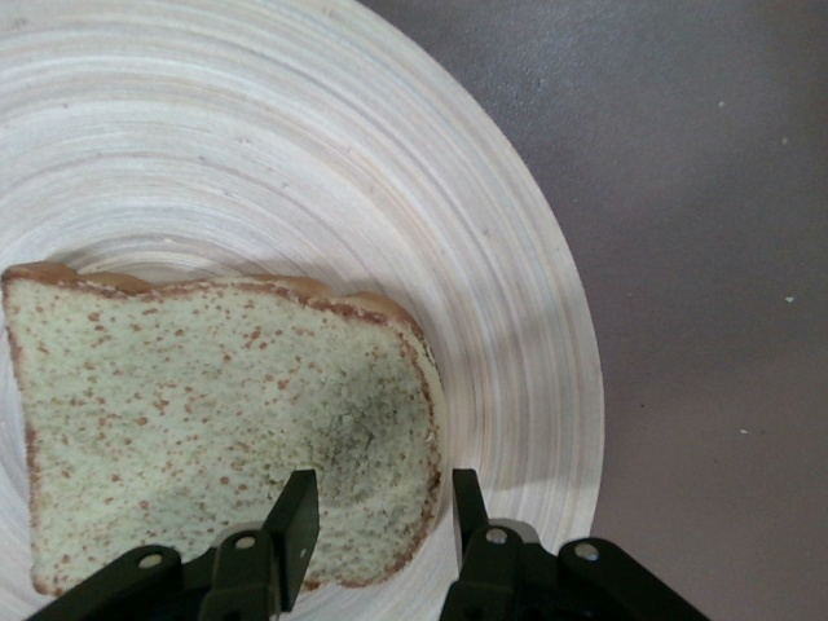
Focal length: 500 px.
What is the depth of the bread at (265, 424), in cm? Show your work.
Real size ≈ 14.2 cm
Endpoints: (25, 430), (444, 421)
Size in pixels = √((444 - 25)² + (430 - 421)²) = 419 px
Distance from the camera = focal length · real size / size in pixels = 500 · 14.2 / 419 = 16.9 cm
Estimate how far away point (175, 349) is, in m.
0.163
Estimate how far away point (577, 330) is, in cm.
15.0
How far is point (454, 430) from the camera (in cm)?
17.2
